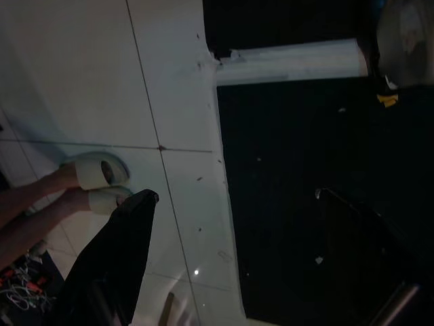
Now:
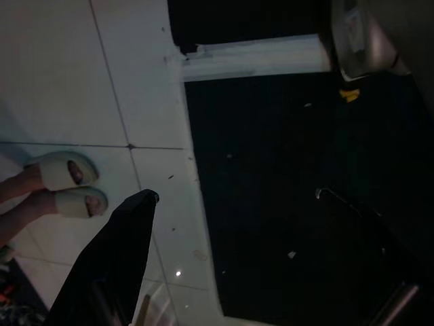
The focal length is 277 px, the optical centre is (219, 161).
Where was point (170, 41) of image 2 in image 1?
[204, 46]
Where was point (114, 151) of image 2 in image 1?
[145, 152]
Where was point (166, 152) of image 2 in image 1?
[196, 154]
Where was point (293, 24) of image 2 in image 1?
[330, 29]
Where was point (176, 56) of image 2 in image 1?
[210, 62]
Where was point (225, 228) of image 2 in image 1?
[252, 231]
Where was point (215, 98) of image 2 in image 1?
[247, 102]
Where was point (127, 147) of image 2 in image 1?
[158, 148]
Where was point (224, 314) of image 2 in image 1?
[246, 316]
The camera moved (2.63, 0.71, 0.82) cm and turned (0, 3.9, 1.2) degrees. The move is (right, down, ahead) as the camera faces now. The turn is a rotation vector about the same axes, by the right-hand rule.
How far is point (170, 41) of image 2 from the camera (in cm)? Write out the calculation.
Same point in image 1: (204, 46)
Lens distortion: small
Corrected for the turn = (204, 46) rotated by (0, -3.9, -1.2) degrees = (183, 46)
Shift in x = 183 - 170 = 13 px
Pixels from centre = 183 - 219 = -36 px
Depth = (focal length · move right - pixels from centre · move ahead) / shift = (277 · 2.63 - (-36) · 0.82) / 13 = (728.51 - (-29.52)) / 13 = 758.03 / 13 = 58.3 cm
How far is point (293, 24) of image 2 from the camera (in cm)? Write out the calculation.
Same point in image 1: (330, 29)
Lens distortion: small
Corrected for the turn = (330, 29) rotated by (0, -3.9, -1.2) degrees = (306, 30)
Shift in x = 306 - 293 = 13 px
Pixels from centre = 306 - 219 = 87 px
Depth = (focal length · move right - pixels from centre · move ahead) / shift = (277 · 2.63 - 87 · 0.82) / 13 = (728.51 - 71.34) / 13 = 657.17 / 13 = 50.6 cm
